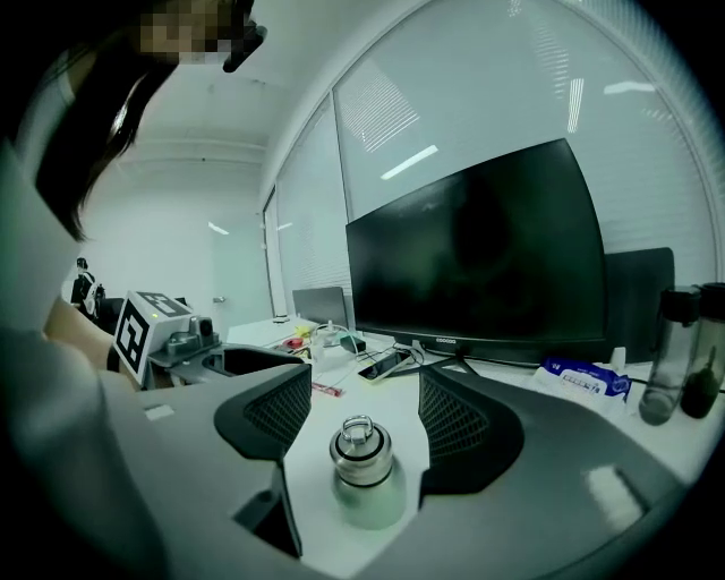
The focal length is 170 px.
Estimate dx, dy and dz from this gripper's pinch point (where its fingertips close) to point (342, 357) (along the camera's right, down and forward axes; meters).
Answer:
(-0.062, 0.192, 0.424)

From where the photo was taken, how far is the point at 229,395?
0.041 metres

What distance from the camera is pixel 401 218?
0.406 m

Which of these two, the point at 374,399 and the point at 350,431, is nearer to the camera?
the point at 350,431

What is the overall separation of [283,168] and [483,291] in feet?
6.989

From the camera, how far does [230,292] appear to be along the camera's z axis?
215.1 cm

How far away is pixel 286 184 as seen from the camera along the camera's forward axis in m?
1.510

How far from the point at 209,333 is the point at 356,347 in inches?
16.75

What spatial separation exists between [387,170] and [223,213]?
2.717m

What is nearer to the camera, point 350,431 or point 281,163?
point 350,431

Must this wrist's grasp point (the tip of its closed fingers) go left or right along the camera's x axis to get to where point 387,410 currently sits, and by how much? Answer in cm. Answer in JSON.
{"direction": "right", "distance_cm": 5.5}

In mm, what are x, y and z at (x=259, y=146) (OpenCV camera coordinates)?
(-1706, -2241, 2110)

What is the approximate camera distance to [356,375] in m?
0.445

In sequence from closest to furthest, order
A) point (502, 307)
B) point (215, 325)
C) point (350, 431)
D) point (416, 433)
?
point (350, 431), point (416, 433), point (502, 307), point (215, 325)

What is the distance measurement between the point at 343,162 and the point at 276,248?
1.423 m

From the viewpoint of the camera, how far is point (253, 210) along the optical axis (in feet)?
7.623

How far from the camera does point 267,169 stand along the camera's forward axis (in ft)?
6.515

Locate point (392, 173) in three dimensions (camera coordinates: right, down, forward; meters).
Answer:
(0.110, -0.417, 0.585)

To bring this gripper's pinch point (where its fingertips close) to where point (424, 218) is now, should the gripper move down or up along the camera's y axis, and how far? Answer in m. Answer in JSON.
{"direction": "up", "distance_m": 0.200}

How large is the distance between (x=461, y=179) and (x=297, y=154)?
5.193 ft

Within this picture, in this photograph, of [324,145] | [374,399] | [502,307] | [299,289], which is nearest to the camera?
[502,307]

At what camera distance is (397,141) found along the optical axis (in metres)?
0.545

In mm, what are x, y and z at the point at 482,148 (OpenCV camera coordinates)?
(330, -374, 346)

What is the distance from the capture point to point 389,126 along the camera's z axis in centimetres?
55.6

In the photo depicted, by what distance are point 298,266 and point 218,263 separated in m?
1.719

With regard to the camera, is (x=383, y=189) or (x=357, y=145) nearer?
(x=383, y=189)

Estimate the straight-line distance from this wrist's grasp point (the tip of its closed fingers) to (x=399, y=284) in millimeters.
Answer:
339
